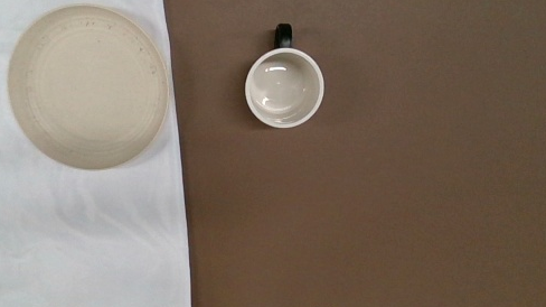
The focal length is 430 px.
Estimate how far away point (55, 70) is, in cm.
60.2
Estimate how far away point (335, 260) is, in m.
0.65
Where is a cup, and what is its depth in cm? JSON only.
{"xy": [284, 81], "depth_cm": 59.0}
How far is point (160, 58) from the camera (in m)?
0.59
